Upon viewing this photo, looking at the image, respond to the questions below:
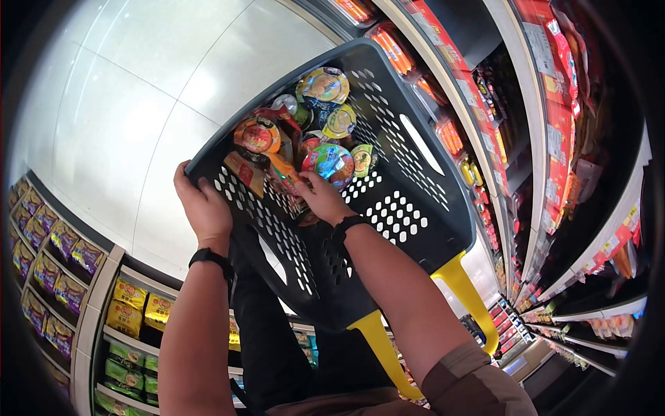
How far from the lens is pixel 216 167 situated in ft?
1.188

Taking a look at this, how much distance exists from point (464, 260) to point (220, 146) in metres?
2.407

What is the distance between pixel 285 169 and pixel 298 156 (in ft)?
0.441

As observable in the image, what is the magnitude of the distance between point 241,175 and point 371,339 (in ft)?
1.458

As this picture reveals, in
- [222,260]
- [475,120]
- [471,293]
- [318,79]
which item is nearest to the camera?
[222,260]

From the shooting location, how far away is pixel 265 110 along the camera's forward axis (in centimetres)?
48.2

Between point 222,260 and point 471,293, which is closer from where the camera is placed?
point 222,260

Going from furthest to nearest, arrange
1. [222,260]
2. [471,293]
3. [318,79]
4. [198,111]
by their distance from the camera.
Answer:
[198,111] > [318,79] > [471,293] > [222,260]

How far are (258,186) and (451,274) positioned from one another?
46.2 cm

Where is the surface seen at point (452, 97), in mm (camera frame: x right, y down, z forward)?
(308, -294, 422)

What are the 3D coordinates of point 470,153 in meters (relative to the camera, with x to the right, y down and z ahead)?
(0.593, -0.254, 0.745)

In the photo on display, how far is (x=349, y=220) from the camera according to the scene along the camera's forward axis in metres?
0.392

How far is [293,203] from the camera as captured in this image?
0.601 m

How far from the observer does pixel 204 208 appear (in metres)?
0.276

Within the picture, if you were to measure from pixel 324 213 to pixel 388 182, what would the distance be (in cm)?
26.3

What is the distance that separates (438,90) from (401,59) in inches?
7.39

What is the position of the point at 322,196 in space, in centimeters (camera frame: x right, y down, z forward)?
(-1.9, -3.3, 43.5)

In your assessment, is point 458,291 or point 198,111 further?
point 198,111

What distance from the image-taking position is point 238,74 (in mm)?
573

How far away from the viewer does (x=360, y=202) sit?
0.608 metres

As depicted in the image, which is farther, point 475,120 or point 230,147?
point 475,120

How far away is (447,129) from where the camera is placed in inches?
27.33

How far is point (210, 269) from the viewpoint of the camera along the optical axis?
0.236 meters
